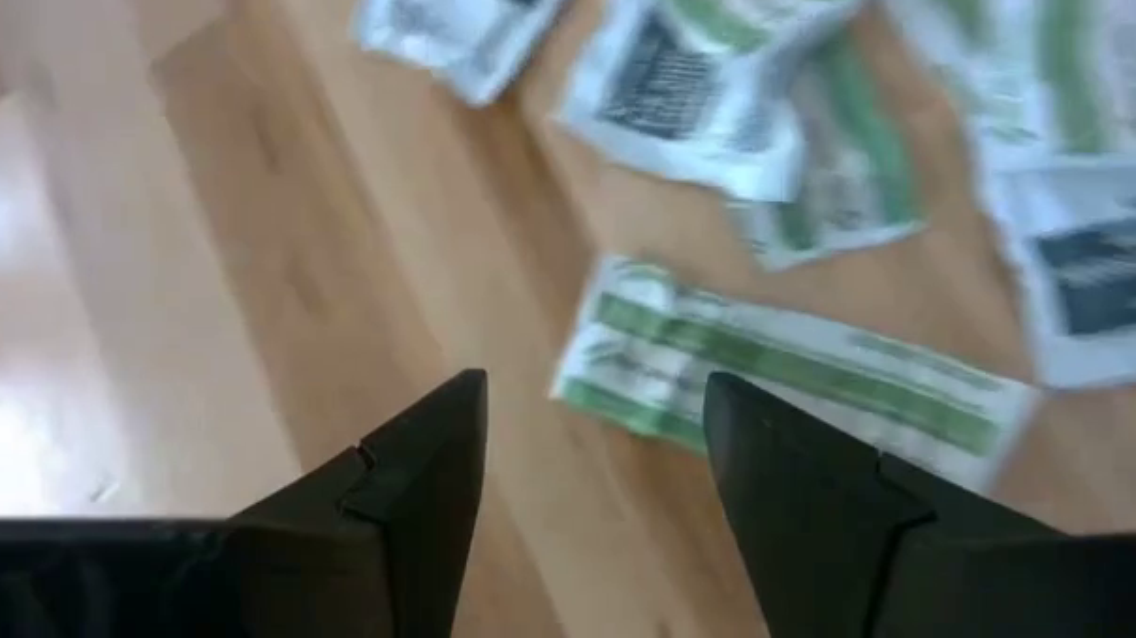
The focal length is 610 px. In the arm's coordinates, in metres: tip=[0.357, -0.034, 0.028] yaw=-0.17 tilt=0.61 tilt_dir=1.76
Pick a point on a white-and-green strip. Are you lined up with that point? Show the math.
White-and-green strip: at (787, 360)
Spot straight below the gripper: (617, 414)
Offset right in the picture ≈ 0.035 m
Offset up in the picture ≈ 0.010 m
Picture right, in the arm's axes = (cos(yaw), sin(yaw)) = (cos(-0.17), sin(-0.17)) = (0.986, -0.169)
Picture up, in the arm's axes = (-sin(yaw), cos(yaw)) = (0.169, 0.986)
Move = offset right × picture right + offset up × picture up = 0.035 × (0.986, -0.169) + 0.010 × (0.169, 0.986) = (0.036, 0.004) m
New position = tip + move = (0.357, -0.034) + (0.036, 0.004) = (0.393, -0.030) m
Distance to move = √(0.036² + 0.004²) = 0.036 m
Lined up (within 0.02 m)? 0.036 ≥ 0.02, so no
